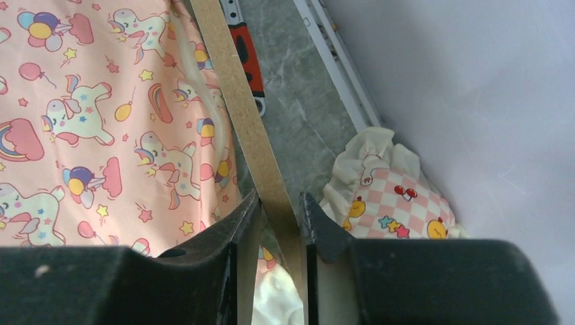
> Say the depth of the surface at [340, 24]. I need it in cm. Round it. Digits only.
44
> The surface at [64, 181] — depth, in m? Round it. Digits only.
0.21
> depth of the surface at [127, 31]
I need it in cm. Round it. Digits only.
25
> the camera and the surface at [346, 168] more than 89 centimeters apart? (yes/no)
No.
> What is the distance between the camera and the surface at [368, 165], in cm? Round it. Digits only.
37
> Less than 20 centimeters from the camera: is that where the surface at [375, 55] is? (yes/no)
No.
